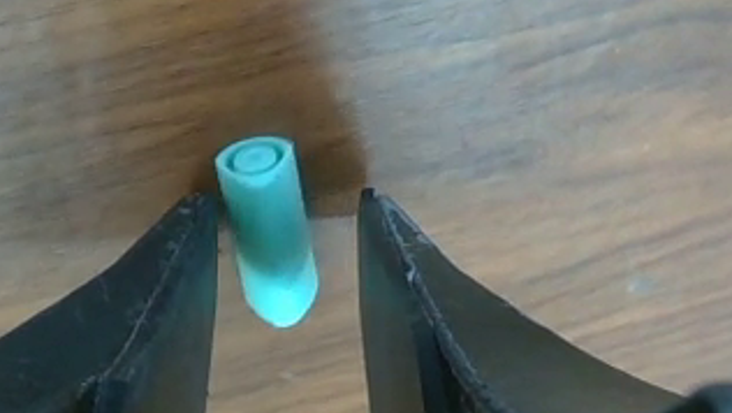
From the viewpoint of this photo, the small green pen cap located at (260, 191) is 14 centimeters away.
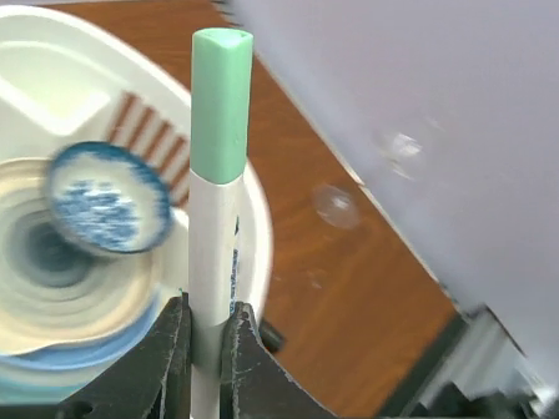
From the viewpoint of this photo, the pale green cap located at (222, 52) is 9 centimeters away.
